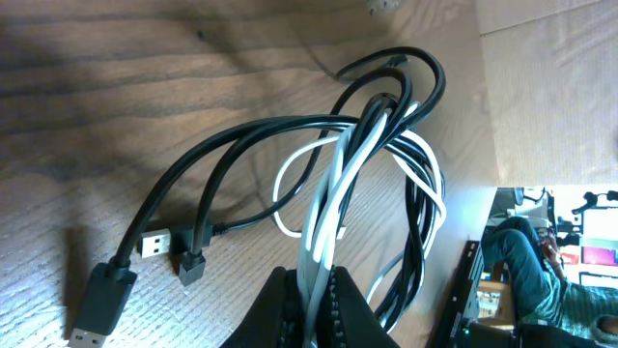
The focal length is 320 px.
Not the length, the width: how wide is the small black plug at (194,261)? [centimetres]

Roughly 1.3 centimeters

